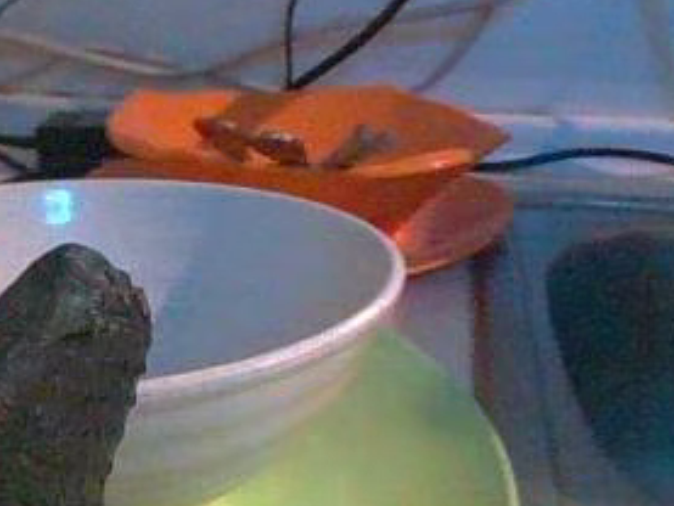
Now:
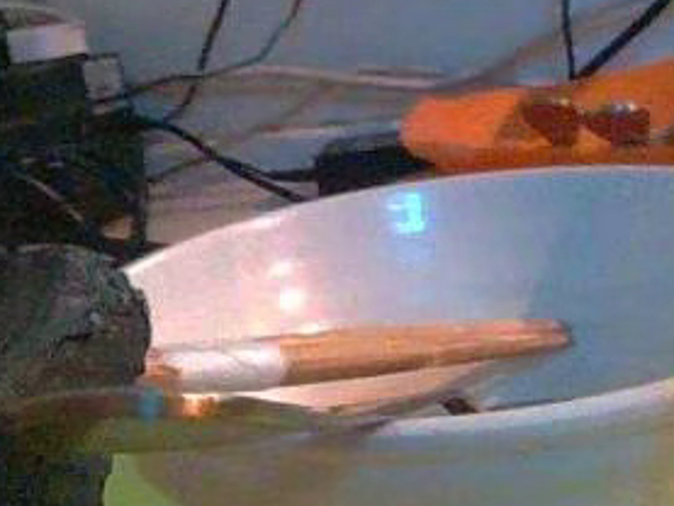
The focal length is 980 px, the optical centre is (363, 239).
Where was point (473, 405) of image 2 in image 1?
hidden
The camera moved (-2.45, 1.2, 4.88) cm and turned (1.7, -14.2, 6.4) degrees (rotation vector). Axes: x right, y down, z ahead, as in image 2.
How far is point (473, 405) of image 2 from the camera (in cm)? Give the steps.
Match in image 1: hidden, so can't triangulate
Depth: about 22.9 cm
